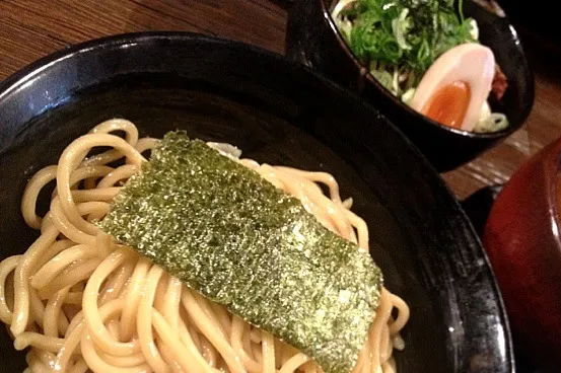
Between the two, the nori seaweed sheet and the sliced boiled egg, which is the larger?
Answer: the nori seaweed sheet
How wide is the nori seaweed sheet, for grasping purposes, in m?
Answer: 0.052 meters
Find the distance between the nori seaweed sheet at pixel 250,250 and the sliced boiled egg at pixel 457,86. (Unit: m)
Answer: 0.166 meters
Edge to edge, how wide is the egg yolk, in m?
Answer: 0.025 meters
Camera-to-sliced boiled egg range, in m?
Answer: 0.509 meters
